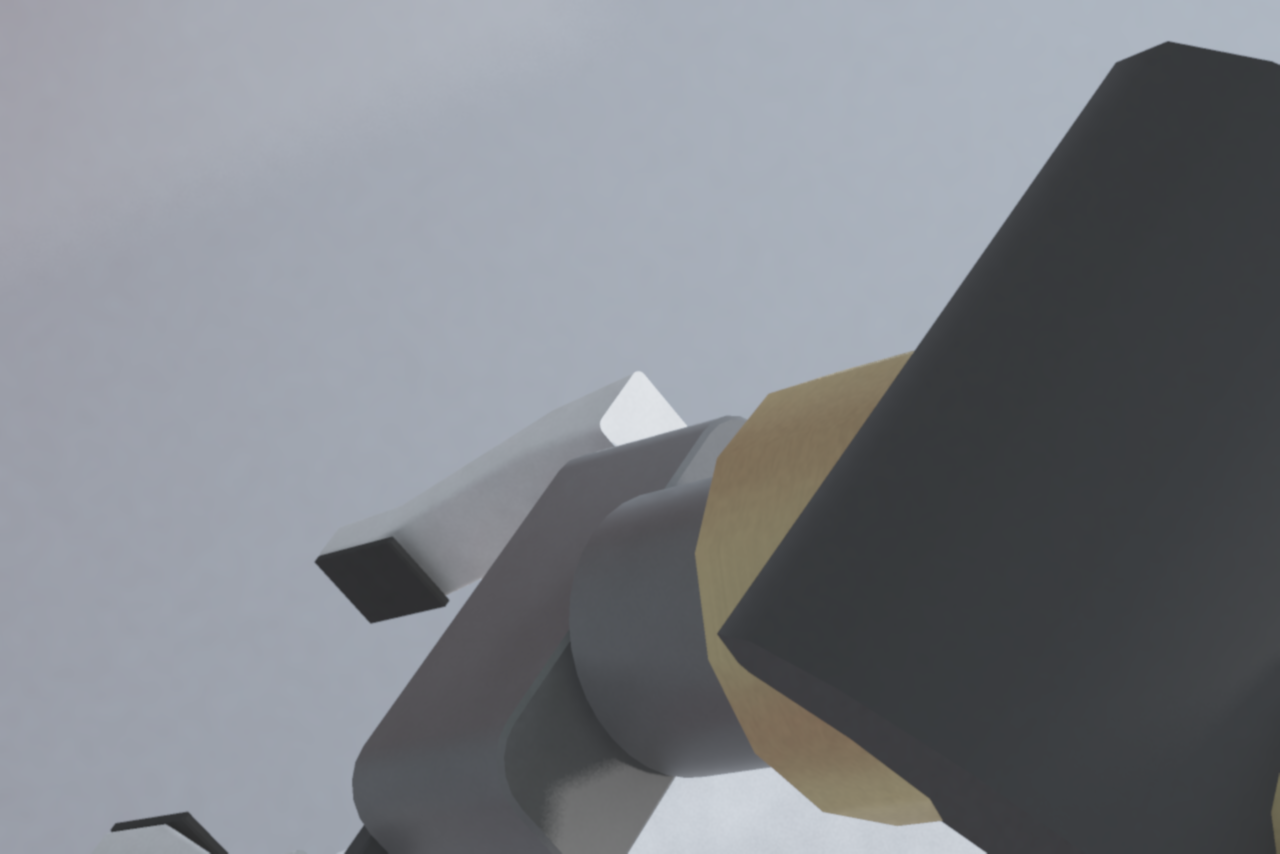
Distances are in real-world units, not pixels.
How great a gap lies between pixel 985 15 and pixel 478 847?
1.23 m

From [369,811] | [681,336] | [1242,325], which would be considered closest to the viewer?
[1242,325]

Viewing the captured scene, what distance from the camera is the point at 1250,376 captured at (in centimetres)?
40.1

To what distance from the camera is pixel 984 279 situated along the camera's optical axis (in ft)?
1.45

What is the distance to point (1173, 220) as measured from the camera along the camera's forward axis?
41.4 cm

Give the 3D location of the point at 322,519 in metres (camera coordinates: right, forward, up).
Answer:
(-0.176, 1.649, -0.051)

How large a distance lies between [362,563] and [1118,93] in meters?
0.26

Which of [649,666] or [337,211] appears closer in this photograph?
[649,666]

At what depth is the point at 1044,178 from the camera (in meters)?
0.45

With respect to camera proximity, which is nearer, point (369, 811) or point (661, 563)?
point (661, 563)

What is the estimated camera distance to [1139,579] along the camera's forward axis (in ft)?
1.30

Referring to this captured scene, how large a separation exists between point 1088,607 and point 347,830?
1260 mm

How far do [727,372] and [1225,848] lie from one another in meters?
1.27

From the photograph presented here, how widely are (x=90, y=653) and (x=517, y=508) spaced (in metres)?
1.05

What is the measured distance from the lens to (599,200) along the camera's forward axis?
1677 millimetres

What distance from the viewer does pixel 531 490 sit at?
0.63 meters

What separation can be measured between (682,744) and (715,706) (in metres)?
0.02

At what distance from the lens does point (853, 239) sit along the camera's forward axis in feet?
5.49

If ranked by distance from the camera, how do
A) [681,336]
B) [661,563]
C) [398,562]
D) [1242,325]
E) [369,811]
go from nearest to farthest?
1. [1242,325]
2. [661,563]
3. [369,811]
4. [398,562]
5. [681,336]

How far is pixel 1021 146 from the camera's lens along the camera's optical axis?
5.514 feet

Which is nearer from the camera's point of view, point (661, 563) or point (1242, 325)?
point (1242, 325)

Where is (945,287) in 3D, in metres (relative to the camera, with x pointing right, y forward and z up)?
(0.171, 1.668, 0.078)

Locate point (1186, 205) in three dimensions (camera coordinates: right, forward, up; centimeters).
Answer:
(7.6, 41.4, 3.1)
